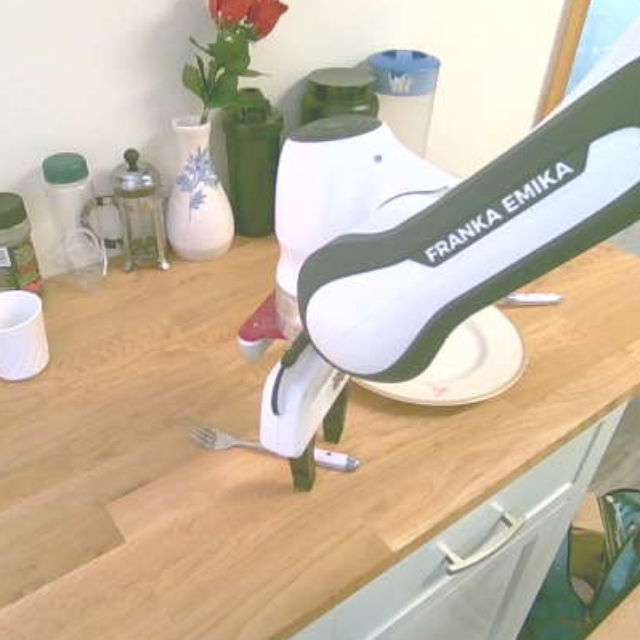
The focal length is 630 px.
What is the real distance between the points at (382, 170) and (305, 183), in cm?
5.4
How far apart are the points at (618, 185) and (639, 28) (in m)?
0.073
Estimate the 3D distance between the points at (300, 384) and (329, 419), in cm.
19.2
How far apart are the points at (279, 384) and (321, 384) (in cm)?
6.8
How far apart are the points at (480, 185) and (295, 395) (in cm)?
23.1
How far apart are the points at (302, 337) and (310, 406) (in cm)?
5.7
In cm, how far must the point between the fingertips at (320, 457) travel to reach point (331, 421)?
4.3
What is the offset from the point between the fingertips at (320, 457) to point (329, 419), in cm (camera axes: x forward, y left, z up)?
1.9, -1.2, 3.7
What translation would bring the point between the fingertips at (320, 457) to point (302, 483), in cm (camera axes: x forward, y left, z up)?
-4.2, 2.2, -1.6
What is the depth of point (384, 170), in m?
0.435
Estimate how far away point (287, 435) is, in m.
0.507
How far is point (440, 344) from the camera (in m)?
0.359
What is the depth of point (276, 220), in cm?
48.8
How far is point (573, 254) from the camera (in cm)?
30.6
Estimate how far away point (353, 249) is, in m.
0.366
